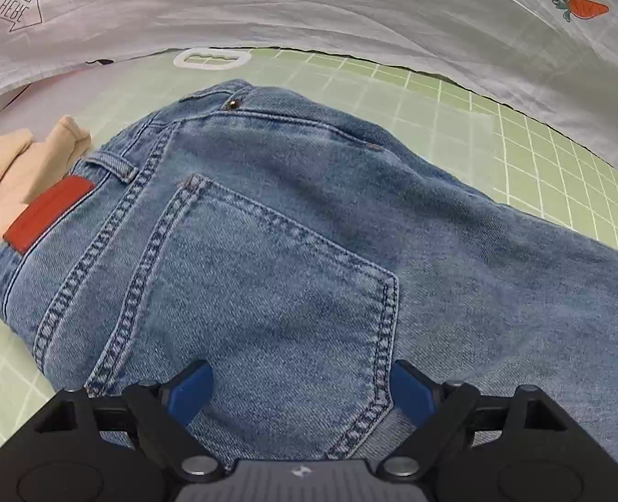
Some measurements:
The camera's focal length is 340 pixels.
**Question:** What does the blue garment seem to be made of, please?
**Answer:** Denim fabric

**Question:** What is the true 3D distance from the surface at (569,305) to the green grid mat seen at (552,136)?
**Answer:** 0.261 m.

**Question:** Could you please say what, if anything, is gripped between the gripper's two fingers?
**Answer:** Nothing; the fingers are apart

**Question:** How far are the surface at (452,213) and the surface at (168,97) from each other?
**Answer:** 0.287 m.

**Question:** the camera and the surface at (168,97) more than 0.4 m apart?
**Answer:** Nope.

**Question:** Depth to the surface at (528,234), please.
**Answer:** 0.203 m.

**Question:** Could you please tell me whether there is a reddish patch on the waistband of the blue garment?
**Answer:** Yes, there is a reddish patch on the waistband.

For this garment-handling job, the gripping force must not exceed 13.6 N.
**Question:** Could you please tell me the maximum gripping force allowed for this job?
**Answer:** 13.6 N

